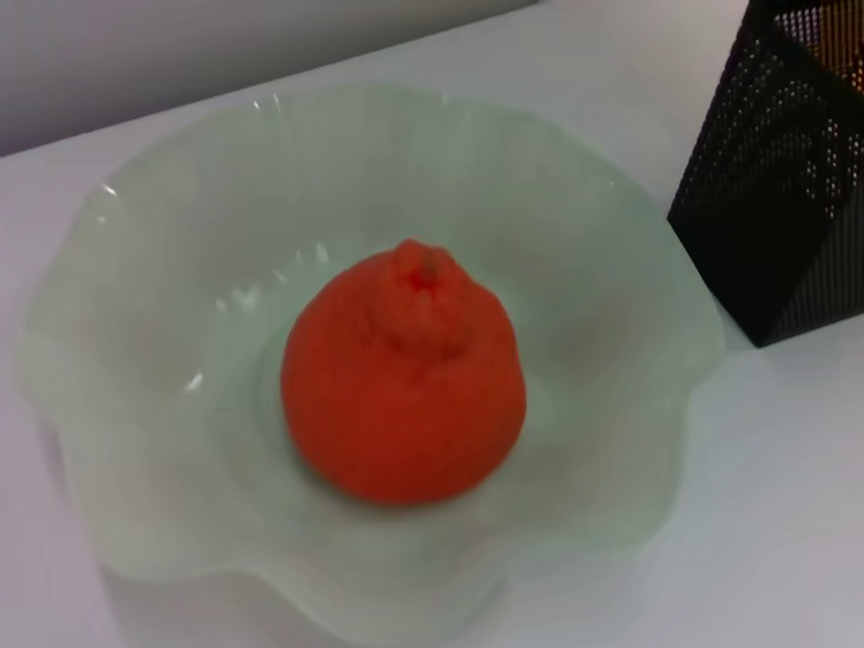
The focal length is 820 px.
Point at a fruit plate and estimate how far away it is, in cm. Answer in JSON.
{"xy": [162, 243], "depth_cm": 30.4}
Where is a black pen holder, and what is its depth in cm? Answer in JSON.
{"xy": [783, 203], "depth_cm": 29.3}
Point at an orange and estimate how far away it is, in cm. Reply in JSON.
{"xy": [405, 392], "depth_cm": 25.3}
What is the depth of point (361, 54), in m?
0.453
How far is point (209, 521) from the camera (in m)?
0.264
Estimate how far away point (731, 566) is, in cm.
27.5
